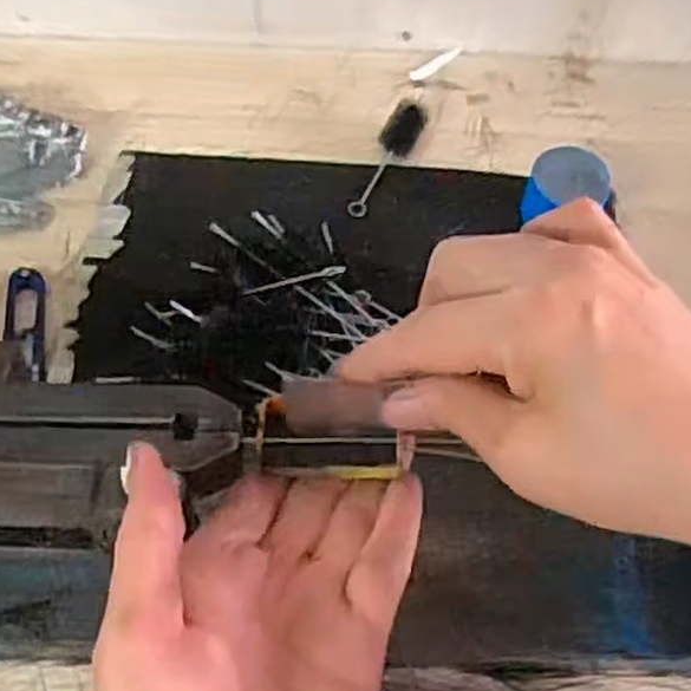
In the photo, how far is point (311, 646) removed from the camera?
26.7 cm

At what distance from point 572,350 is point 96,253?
373mm

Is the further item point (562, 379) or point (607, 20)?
point (607, 20)

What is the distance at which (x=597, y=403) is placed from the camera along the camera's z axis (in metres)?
0.22

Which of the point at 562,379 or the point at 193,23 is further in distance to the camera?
the point at 193,23

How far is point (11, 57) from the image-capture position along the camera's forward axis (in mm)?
616

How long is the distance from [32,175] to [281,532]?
358 mm

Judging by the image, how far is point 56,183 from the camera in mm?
553

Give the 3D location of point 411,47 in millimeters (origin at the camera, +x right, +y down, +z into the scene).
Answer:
(49, -219, 636)

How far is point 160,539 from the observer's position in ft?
0.81

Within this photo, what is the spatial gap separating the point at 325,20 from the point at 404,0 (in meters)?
0.06

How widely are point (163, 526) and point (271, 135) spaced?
0.39 meters

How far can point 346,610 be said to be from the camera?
0.28 meters

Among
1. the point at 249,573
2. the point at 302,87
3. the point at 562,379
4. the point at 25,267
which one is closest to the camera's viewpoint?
the point at 562,379

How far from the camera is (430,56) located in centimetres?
63.8

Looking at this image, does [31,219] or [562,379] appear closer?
[562,379]

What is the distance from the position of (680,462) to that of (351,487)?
0.12m

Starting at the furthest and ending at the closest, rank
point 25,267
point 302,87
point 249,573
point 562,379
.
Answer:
point 302,87 > point 25,267 > point 249,573 > point 562,379

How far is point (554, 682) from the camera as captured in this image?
1.386 feet

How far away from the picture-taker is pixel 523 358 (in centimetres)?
22.7

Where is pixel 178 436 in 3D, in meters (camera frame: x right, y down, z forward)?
(-0.058, 0.032, 0.301)

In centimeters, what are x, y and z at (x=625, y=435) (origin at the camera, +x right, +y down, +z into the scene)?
(7.3, 2.3, 22.4)

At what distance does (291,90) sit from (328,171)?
0.08 meters
